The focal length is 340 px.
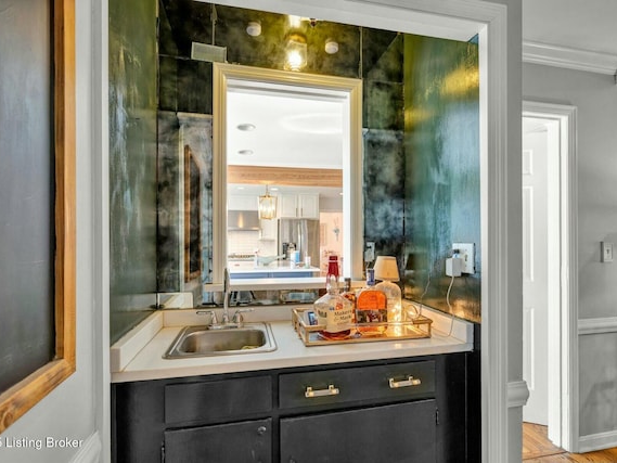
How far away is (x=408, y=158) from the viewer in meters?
1.93

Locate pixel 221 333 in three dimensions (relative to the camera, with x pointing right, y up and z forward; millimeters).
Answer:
(-411, -482, 1609)

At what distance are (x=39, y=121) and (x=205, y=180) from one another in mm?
1070

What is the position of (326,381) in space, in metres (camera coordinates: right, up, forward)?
(0.07, -0.56, 1.27)

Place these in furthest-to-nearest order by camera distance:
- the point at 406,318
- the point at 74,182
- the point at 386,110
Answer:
1. the point at 386,110
2. the point at 406,318
3. the point at 74,182

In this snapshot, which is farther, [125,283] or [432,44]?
[432,44]

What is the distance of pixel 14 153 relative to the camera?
610 mm

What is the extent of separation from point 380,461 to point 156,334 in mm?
1077

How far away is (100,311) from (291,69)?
4.99ft

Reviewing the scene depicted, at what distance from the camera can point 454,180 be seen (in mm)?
1515

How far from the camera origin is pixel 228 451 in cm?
117

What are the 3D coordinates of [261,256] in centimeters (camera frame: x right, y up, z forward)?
(-94, -50, 683)

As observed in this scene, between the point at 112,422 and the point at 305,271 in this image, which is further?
the point at 305,271

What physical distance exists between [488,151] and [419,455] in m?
1.22

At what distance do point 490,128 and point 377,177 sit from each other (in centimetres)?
73

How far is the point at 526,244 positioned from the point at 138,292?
8.31 feet

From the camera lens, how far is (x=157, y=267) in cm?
167

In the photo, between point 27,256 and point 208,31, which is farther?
point 208,31

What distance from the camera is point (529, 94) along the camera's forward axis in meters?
2.11

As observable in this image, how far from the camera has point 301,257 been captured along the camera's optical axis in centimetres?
660

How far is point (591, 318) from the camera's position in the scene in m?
2.19

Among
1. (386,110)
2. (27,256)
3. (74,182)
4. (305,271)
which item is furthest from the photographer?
(305,271)

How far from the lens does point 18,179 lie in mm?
622
